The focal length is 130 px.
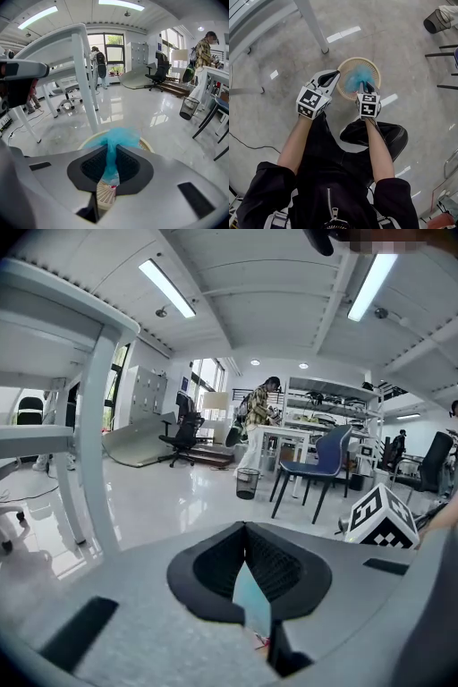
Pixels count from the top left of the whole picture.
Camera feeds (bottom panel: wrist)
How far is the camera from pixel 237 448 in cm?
303.1

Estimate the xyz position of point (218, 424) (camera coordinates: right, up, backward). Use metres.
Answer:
(-0.377, 1.200, -4.755)

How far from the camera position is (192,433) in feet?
7.618

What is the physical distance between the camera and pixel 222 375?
5.623 m

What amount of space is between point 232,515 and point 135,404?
2.839 metres

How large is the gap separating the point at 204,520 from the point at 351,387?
3.041 m

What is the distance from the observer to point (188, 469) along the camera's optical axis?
213.9 cm

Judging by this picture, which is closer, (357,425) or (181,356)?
(357,425)

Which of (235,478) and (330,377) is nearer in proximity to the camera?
(235,478)

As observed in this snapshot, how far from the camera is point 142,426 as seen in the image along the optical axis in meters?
2.540

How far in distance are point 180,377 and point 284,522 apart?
15.834 feet

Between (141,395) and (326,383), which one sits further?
(141,395)

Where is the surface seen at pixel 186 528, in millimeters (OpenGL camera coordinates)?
(-280, -453, -810)

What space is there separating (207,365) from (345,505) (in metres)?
6.322

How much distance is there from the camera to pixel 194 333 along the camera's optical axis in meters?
2.407

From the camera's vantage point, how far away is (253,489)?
1304 mm

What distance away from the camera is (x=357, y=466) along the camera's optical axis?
2257 millimetres
